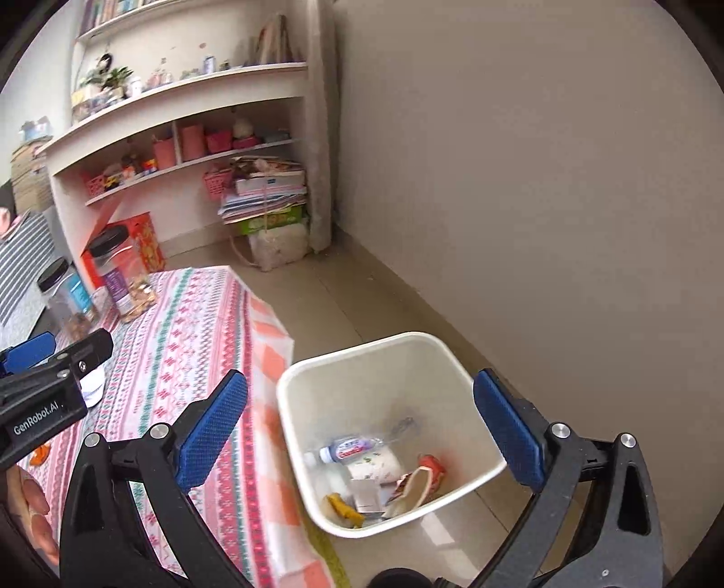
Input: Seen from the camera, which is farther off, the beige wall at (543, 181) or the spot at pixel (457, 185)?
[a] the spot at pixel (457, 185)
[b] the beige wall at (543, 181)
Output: [a] the spot at pixel (457, 185)
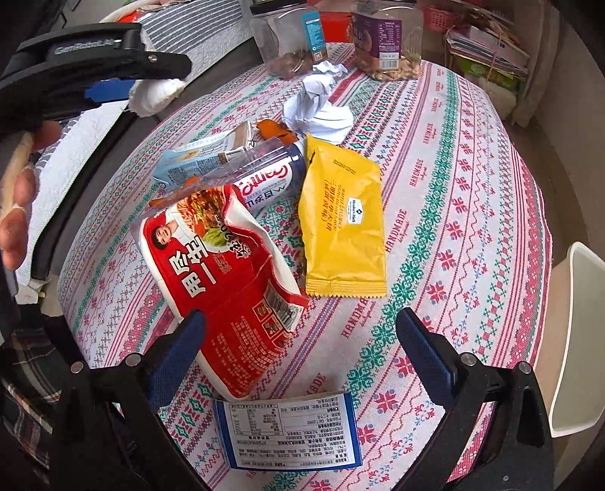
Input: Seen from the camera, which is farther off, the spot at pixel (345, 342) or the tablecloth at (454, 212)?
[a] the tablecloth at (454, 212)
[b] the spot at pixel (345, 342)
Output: [a] the tablecloth at (454, 212)
